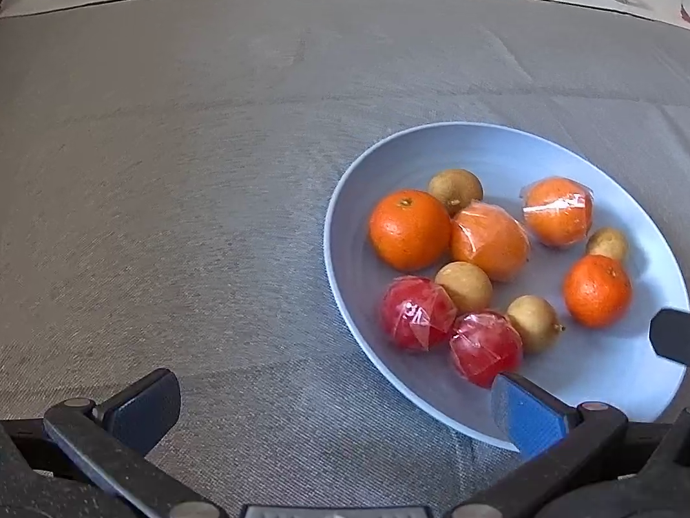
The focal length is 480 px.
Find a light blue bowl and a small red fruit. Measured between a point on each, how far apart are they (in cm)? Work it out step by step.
Light blue bowl: pixel (612, 365), depth ~ 20.8 cm
Small red fruit: pixel (418, 313), depth ~ 18.8 cm
Offset across the image ~ 10.9 cm
Depth offset = 20.8 - 18.8 = 2.0 cm
Straight-line distance = sqrt(offset across the image**2 + depth offset**2) = sqrt(10.9**2 + 2.0**2) = 11.1 cm
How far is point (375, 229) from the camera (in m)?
0.220
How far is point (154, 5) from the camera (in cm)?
39.1
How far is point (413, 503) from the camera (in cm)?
16.5
